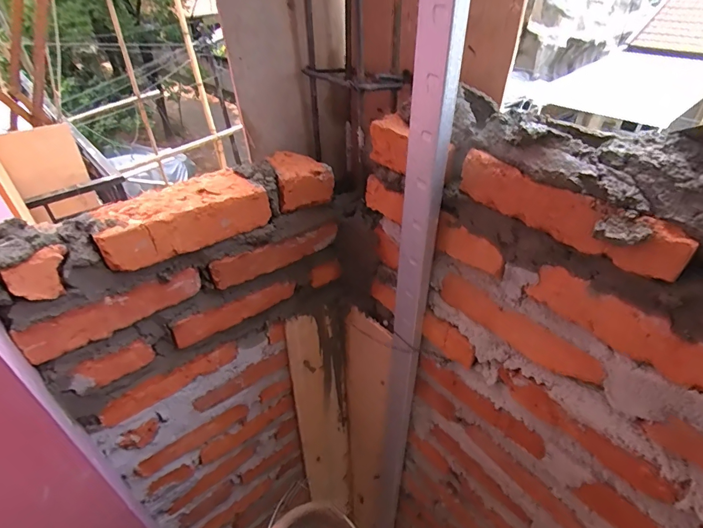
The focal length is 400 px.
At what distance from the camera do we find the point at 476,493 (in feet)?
2.070

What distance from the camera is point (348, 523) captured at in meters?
0.609

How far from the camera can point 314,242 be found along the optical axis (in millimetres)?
590

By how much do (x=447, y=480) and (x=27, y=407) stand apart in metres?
0.635

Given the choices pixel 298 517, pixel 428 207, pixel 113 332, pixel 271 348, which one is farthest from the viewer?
pixel 271 348

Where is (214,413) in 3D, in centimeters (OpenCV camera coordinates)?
(-22.4, 24.4, 65.6)

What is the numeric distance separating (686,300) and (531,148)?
164 mm

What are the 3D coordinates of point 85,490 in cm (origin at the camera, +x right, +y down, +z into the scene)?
(-31.5, 26.8, 47.6)

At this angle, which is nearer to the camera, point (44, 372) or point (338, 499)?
point (44, 372)

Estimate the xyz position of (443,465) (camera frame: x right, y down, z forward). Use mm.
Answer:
(158, 347, 693)

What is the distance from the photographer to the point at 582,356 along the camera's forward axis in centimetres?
38.8

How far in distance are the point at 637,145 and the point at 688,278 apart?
10.6 cm

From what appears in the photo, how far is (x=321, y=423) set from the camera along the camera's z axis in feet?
2.852

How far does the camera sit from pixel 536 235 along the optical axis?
37.1cm

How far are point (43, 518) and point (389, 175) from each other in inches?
22.12

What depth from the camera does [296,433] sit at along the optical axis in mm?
860

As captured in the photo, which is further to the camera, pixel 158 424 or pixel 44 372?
pixel 158 424

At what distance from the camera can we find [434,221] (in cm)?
43.6

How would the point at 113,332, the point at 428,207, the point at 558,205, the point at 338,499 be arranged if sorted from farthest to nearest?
1. the point at 338,499
2. the point at 113,332
3. the point at 428,207
4. the point at 558,205

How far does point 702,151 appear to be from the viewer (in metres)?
0.280

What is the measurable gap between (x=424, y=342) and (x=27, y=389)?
460 mm

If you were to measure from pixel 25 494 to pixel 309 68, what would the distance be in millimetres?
605

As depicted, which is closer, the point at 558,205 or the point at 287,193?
the point at 558,205
